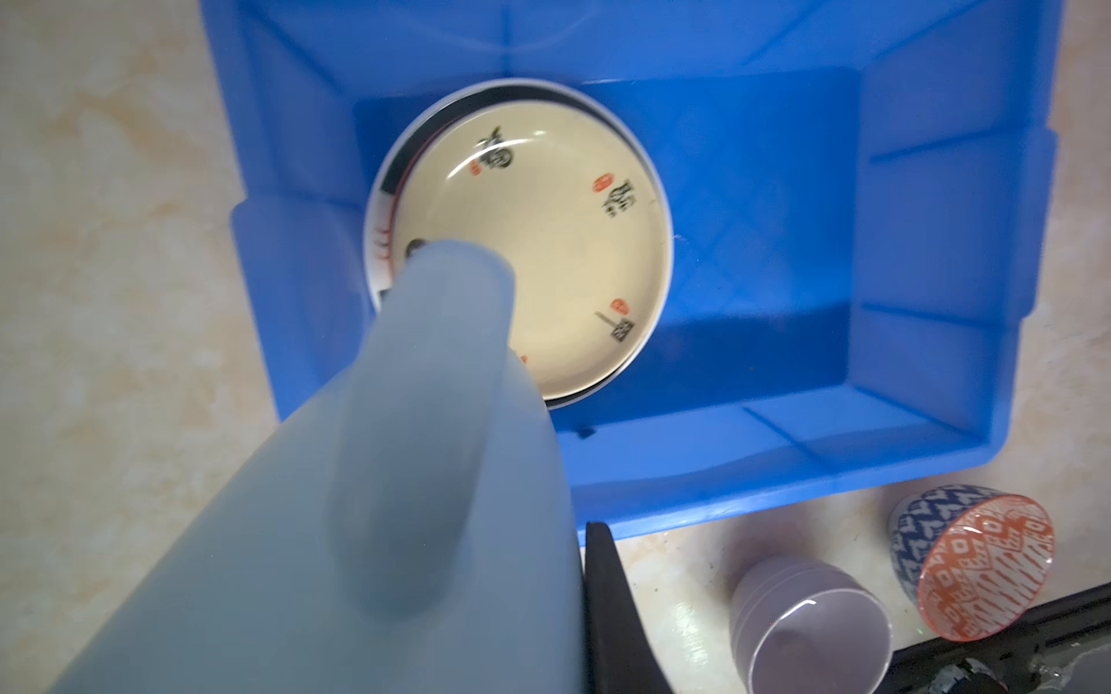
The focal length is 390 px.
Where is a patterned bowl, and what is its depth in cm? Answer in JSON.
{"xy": [970, 536], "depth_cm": 34.2}
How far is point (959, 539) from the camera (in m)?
0.346
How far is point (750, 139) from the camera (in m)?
0.266
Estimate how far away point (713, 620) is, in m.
0.340
